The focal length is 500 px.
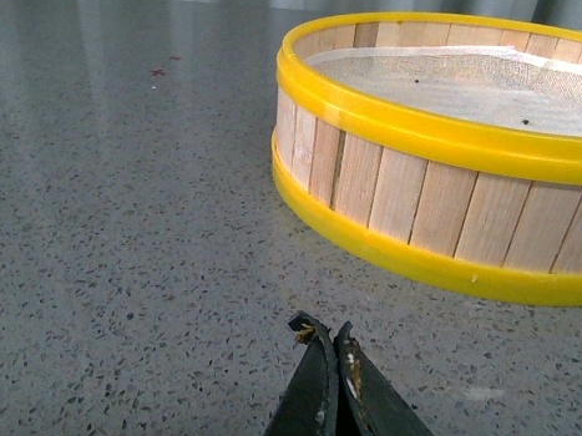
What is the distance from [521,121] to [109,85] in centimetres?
29.5

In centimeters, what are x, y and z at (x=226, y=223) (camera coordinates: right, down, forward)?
(-3.0, 0.3, 23.0)

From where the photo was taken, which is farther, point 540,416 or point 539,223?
point 539,223

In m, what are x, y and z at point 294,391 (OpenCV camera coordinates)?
(0.001, 0.028, 0.078)

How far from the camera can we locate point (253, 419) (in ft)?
0.467

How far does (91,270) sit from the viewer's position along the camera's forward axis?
7.65 inches

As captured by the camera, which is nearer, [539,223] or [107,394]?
[107,394]

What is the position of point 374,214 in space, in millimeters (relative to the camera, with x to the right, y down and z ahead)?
(33, -1, 201)

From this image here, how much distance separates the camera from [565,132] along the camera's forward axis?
276 mm

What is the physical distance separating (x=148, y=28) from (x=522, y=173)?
0.511 m

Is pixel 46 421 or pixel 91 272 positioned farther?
pixel 91 272

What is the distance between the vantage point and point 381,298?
192mm

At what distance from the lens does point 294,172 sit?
0.769 ft

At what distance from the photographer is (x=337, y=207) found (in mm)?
213

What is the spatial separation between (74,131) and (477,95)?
25.6 cm

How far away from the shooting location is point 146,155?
28.7 cm

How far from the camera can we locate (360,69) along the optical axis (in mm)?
335

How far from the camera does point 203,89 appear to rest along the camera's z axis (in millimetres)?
394

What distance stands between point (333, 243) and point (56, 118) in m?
0.217

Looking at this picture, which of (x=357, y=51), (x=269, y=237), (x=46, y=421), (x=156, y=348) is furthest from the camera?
(x=357, y=51)

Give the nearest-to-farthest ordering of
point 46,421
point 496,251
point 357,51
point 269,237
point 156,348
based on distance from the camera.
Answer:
point 46,421 < point 156,348 < point 496,251 < point 269,237 < point 357,51

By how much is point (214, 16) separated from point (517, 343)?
58.9 cm

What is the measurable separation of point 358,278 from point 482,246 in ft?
0.160
